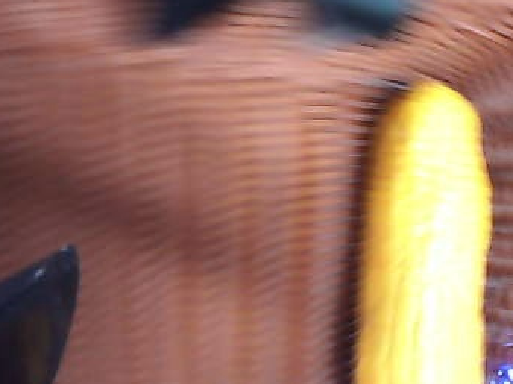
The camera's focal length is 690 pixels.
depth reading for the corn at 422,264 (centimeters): 26.6
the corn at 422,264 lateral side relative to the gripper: right
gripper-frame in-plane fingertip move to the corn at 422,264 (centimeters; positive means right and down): [4.3, 7.1]
